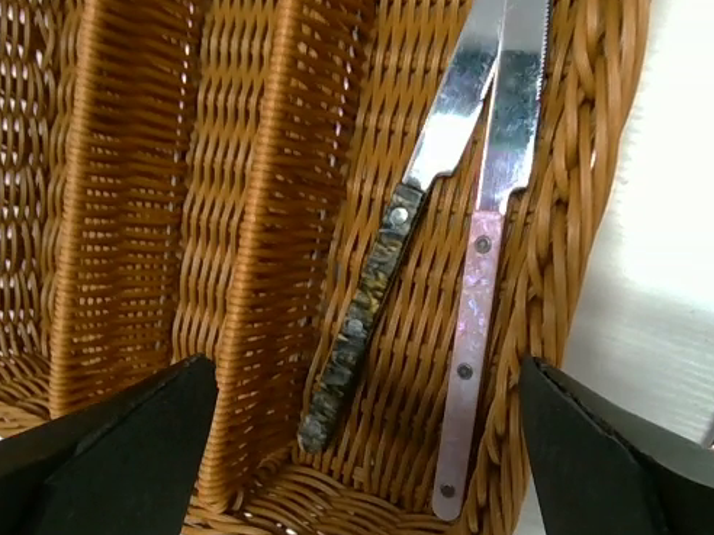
In camera coordinates, the dark-handled knife near (x=363, y=300) has a depth of 220 mm.
Between the pink-handled knife near (x=476, y=315) and the wicker tray near (x=131, y=168), the one that lies farther from the camera is the wicker tray.
The spot at (x=26, y=6) sits 288 mm from the camera.
By my estimate, the spot at (x=261, y=453) is 226 mm from the camera.
The segment joining the wicker tray near (x=131, y=168) and the pink-handled knife near (x=476, y=315) has a length of 155 mm.
Of the spot at (x=259, y=338) and the spot at (x=102, y=412), the camera is farther from the spot at (x=259, y=338).
The depth of the spot at (x=523, y=241) is 201 mm.
The distance from the camera to the spot at (x=259, y=177) is 189 mm.
